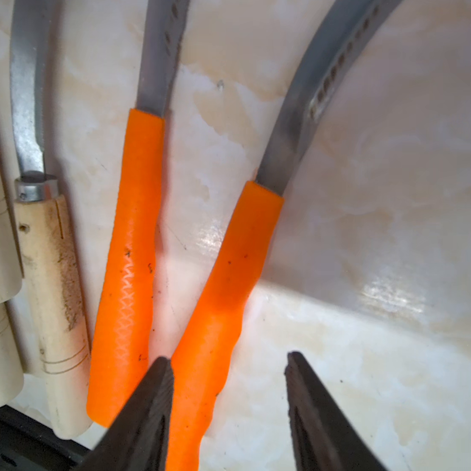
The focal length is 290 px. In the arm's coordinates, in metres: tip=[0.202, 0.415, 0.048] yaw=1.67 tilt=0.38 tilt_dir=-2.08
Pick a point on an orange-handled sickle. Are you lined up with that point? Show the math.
Orange-handled sickle: pixel (119, 368)
Where the gripper would land: (257, 312)
Error right in the image ≈ -0.062 m
Error up in the image ≈ -0.030 m
Image right, in the arm's axes = (cos(yaw), sin(yaw)) = (cos(1.67), sin(1.67)) = (-0.099, 0.995)
Image up, in the arm's axes = (-sin(yaw), cos(yaw)) = (-0.995, -0.099)
Move = error right × image right + error up × image up = -0.062 × (-0.099, 0.995) + (-0.030) × (-0.995, -0.099) = (0.036, -0.059) m
New position = tip + move = (0.202, 0.415) + (0.036, -0.059) = (0.238, 0.356) m
Distance to move = √(0.036² + (-0.059)²) = 0.069 m
Lined up (within 0.02 m)? 0.069 ≥ 0.02, so no
